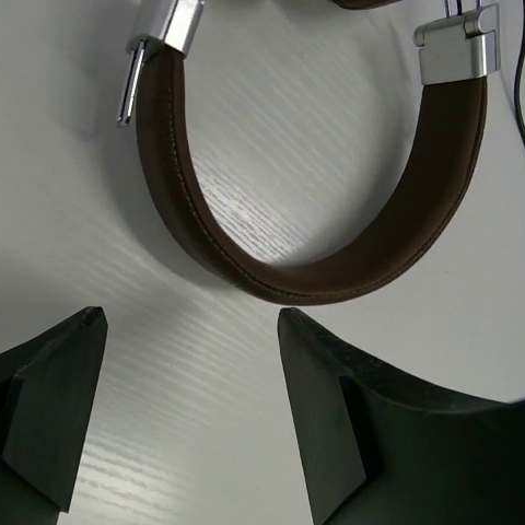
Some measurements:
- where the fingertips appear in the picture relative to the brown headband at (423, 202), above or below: Below.
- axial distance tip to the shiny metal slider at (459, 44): 0.10 m.
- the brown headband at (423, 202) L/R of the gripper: Right.
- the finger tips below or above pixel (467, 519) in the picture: Above.
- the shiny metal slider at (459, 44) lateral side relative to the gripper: Right.
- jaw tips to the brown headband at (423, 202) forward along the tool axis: 0.06 m.
